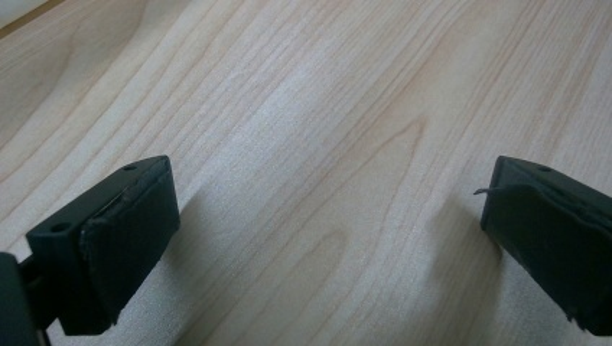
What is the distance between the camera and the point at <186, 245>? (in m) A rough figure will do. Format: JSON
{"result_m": 0.09}
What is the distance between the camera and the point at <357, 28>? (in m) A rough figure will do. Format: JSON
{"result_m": 0.13}
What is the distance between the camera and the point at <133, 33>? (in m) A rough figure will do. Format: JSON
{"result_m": 0.12}
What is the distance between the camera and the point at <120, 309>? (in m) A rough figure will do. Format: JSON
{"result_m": 0.06}
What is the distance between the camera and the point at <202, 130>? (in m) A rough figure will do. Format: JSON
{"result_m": 0.11}
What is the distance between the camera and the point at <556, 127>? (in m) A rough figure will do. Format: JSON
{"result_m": 0.11}
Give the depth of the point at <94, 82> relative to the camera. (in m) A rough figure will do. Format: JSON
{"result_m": 0.12}
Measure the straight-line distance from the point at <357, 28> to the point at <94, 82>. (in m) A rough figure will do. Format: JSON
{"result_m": 0.10}
